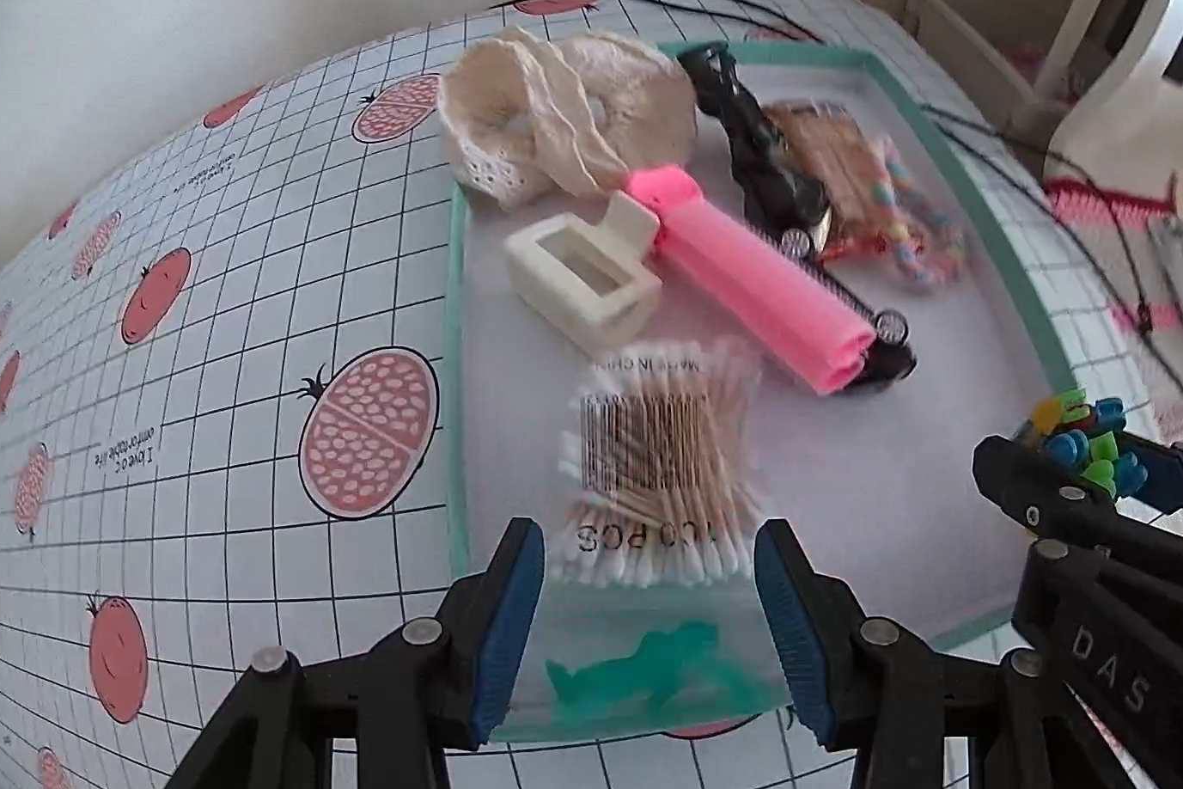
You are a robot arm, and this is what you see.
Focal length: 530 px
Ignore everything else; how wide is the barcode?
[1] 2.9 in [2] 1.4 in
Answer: 2
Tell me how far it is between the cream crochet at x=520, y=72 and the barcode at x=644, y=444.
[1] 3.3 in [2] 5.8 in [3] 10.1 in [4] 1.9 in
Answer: 2
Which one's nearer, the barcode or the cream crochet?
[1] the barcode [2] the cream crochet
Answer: 1
